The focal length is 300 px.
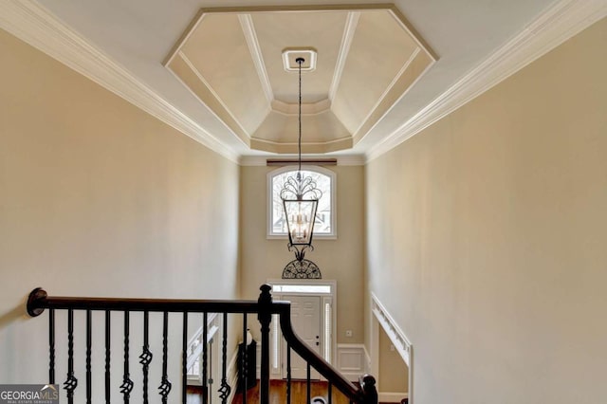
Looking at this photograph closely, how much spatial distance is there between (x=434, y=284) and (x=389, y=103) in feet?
6.19

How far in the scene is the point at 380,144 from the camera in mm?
4871

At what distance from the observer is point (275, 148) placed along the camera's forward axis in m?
5.76

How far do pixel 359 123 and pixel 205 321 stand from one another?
12.4ft

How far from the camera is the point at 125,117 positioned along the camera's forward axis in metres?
2.40

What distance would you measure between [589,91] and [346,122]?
3.82 m

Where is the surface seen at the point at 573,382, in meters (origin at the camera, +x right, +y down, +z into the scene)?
(1.26, 0.85, 1.41)

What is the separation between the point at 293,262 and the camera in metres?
6.39

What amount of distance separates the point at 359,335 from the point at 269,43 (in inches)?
224

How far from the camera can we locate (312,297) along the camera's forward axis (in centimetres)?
634

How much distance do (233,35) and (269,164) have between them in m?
3.62

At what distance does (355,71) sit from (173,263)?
2988 millimetres

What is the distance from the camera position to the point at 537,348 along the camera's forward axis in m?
1.64

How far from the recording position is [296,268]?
6.41 m

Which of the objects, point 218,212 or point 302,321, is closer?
point 218,212

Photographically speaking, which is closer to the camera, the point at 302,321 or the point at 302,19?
the point at 302,19

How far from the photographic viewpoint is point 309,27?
2.96m

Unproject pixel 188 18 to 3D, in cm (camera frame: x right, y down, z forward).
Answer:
(-64, -102, 167)

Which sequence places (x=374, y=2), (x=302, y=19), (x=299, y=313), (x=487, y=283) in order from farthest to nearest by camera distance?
1. (x=299, y=313)
2. (x=302, y=19)
3. (x=487, y=283)
4. (x=374, y=2)

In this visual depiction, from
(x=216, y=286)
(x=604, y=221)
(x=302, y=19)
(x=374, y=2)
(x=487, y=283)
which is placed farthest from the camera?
(x=216, y=286)

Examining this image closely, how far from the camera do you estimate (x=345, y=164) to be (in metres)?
6.38

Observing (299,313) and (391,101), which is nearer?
(391,101)

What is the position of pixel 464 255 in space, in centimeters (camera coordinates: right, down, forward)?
(131, 44, 244)
